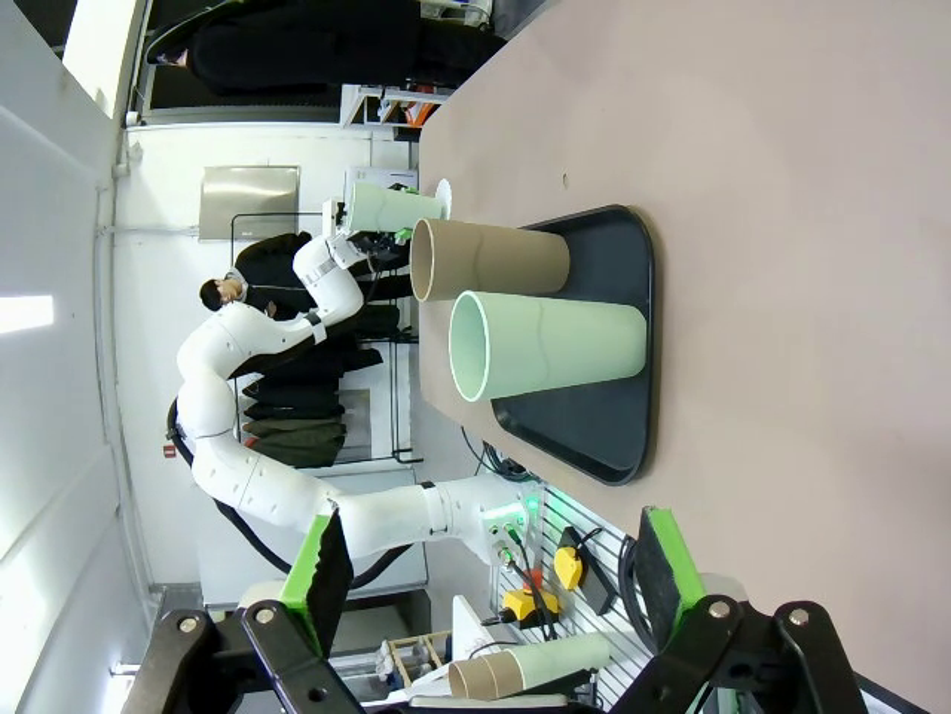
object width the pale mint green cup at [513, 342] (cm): 7
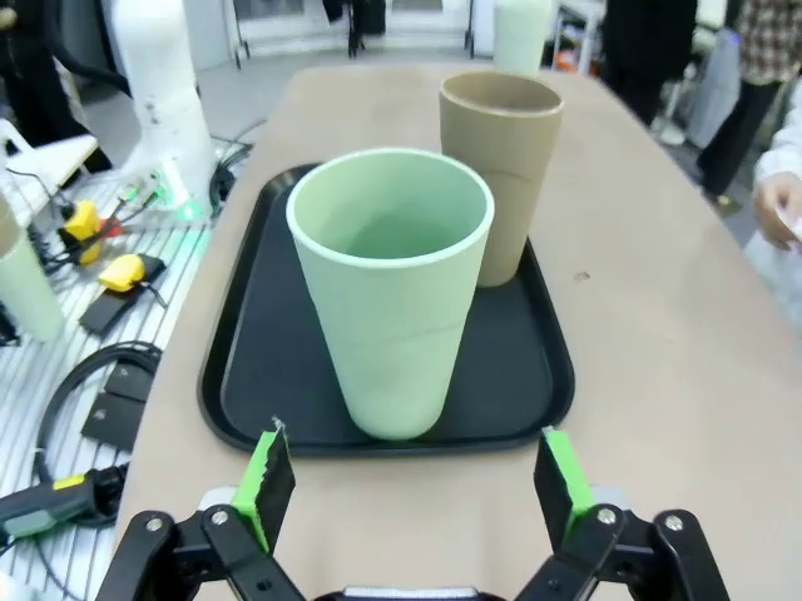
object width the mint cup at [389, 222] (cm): 8
